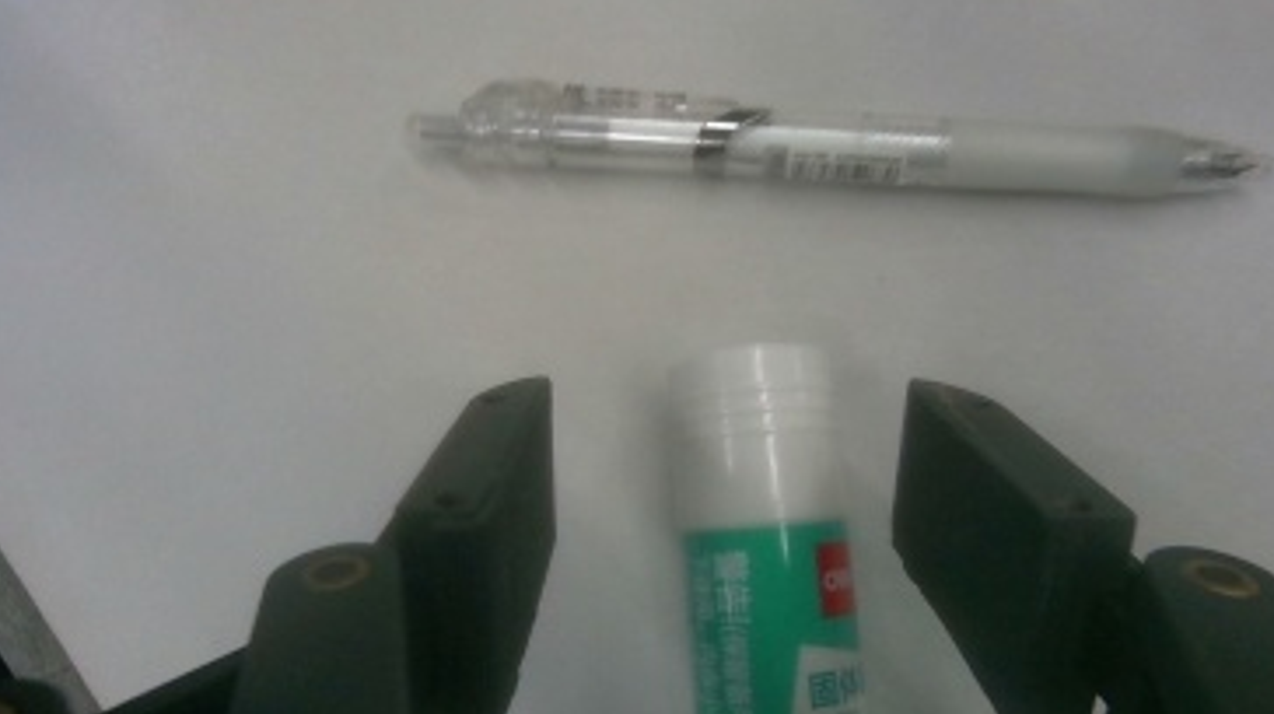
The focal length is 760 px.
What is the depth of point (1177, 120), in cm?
13.9
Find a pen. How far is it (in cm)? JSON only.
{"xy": [530, 124], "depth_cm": 13.8}
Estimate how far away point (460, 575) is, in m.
0.067
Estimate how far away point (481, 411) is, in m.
0.090
